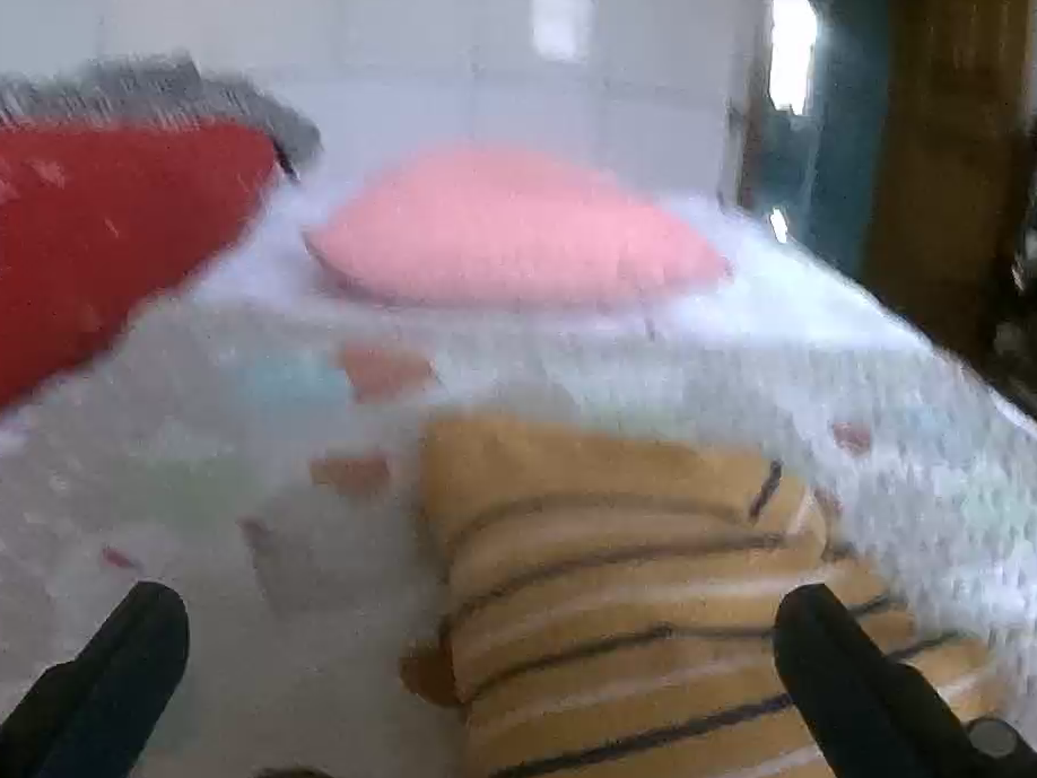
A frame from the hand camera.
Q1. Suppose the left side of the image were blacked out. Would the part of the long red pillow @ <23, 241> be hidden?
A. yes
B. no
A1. A. yes

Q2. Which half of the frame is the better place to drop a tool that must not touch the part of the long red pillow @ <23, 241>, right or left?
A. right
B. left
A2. A. right

